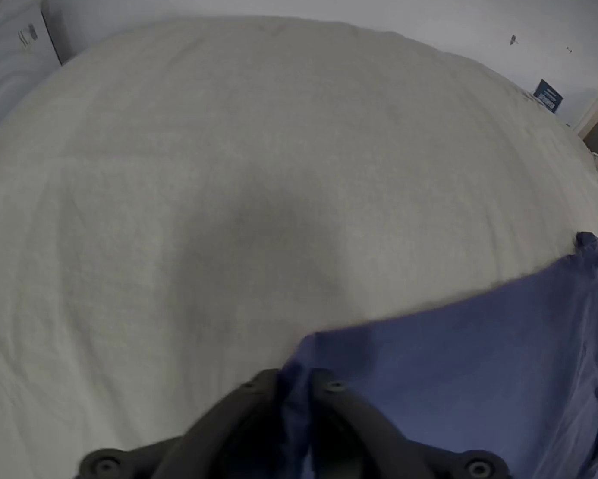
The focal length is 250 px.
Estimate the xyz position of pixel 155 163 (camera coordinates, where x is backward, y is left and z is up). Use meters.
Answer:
(-0.162, 0.109, 0.060)

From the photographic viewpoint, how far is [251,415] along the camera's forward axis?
66mm

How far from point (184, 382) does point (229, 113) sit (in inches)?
8.18

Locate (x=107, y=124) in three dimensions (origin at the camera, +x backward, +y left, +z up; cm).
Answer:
(-18.5, 19.5, 12.5)

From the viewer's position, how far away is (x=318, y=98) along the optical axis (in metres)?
0.22

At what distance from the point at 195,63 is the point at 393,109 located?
26.0 cm

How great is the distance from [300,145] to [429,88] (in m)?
0.28

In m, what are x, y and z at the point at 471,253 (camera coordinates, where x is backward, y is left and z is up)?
(-0.155, -0.130, -0.007)

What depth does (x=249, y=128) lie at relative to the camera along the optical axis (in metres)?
0.19

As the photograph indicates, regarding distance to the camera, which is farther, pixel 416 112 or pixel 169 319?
pixel 416 112

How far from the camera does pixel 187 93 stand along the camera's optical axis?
0.703ft

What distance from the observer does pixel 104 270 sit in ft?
0.40

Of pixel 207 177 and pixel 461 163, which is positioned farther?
pixel 461 163

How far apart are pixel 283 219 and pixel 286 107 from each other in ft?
0.41

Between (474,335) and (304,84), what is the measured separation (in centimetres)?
28.0

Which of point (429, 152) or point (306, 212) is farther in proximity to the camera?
point (429, 152)

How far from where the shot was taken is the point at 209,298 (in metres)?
0.12

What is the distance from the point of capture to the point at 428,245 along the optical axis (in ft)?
0.50

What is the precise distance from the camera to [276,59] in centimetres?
27.5

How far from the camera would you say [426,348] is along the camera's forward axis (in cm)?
12.0

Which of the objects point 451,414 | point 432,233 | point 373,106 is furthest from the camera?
point 373,106

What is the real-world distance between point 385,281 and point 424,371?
0.06 m

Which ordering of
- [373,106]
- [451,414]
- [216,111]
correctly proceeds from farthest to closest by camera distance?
1. [373,106]
2. [216,111]
3. [451,414]
